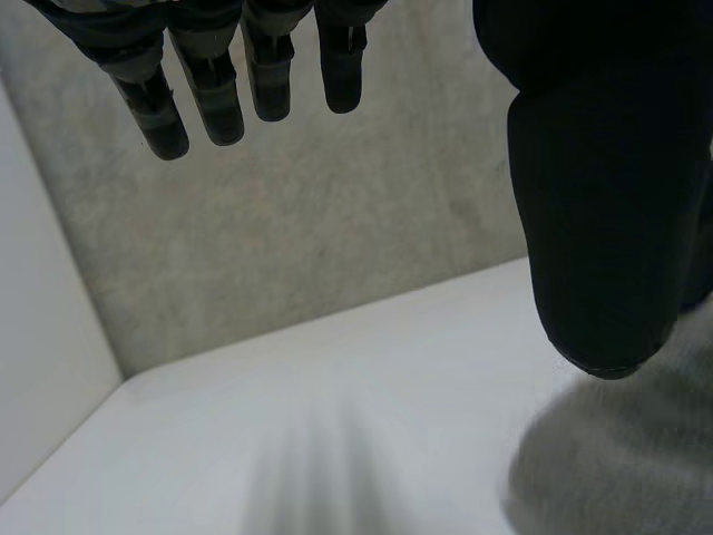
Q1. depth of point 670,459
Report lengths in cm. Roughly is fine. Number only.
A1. 24

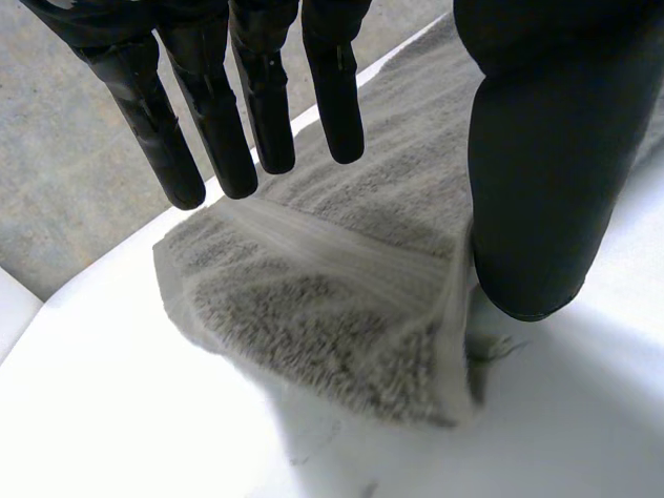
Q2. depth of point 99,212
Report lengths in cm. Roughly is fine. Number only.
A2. 61

